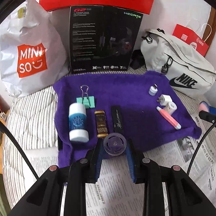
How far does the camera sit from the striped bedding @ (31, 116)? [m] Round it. 0.21 meters.
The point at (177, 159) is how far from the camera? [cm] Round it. 18 centimeters.
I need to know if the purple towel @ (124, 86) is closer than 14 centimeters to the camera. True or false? False.
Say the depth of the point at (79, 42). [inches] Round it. 10 inches.
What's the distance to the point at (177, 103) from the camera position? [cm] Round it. 26 centimeters.
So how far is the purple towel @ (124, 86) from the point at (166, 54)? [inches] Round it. 7 inches.
